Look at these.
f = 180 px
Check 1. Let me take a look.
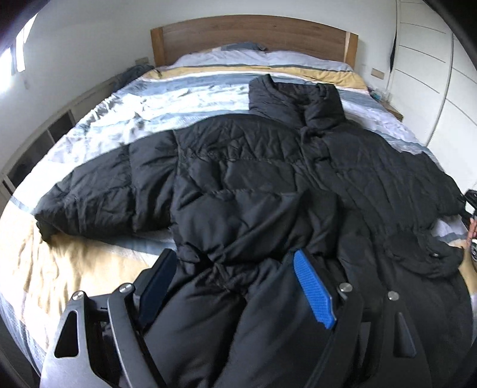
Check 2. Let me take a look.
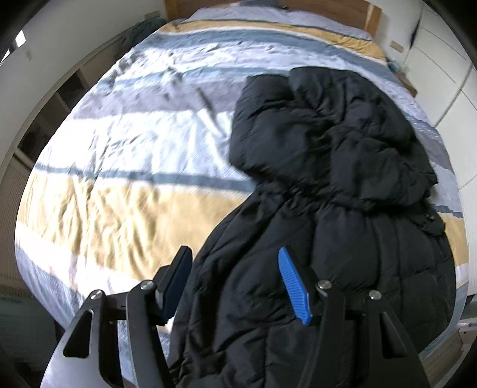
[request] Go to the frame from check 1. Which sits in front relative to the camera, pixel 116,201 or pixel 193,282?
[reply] pixel 193,282
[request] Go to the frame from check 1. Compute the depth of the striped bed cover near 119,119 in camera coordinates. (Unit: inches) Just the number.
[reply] 21.8
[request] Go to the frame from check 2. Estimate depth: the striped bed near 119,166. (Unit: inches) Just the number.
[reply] 13.2
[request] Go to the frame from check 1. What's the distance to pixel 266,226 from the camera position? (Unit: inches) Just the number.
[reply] 7.2
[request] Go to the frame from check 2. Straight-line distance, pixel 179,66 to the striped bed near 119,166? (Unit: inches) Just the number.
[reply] 18.3
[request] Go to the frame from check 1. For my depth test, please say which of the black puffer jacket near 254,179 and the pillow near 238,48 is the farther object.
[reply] pillow
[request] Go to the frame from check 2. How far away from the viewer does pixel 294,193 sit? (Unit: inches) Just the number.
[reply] 10.0
